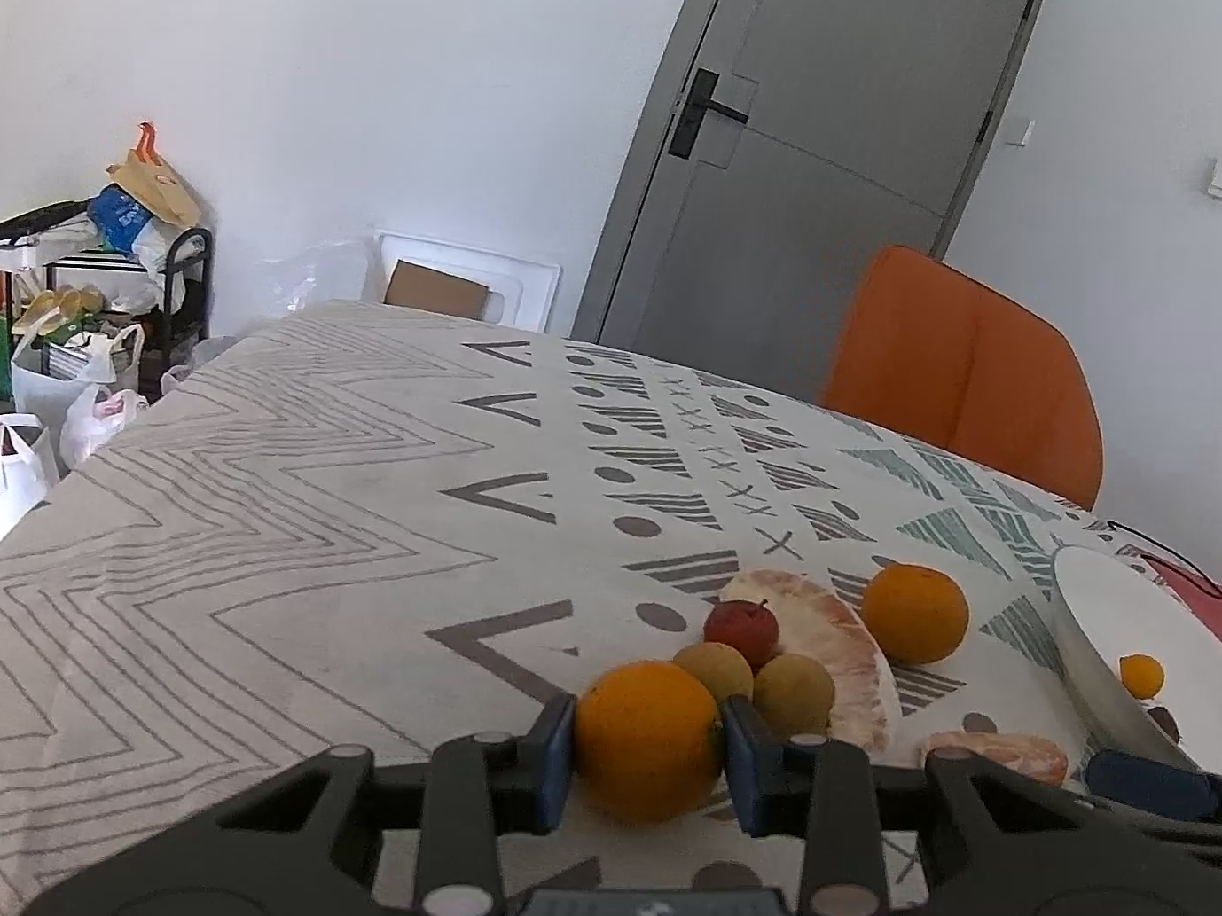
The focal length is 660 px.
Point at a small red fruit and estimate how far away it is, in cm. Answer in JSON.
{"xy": [740, 624], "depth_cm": 20.1}
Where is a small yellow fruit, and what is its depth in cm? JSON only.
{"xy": [794, 692], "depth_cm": 17.9}
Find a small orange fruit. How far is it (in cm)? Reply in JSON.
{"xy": [1144, 676], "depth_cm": 27.0}
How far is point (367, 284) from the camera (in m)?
1.299
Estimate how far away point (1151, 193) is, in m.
0.873
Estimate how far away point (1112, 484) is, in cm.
99.3
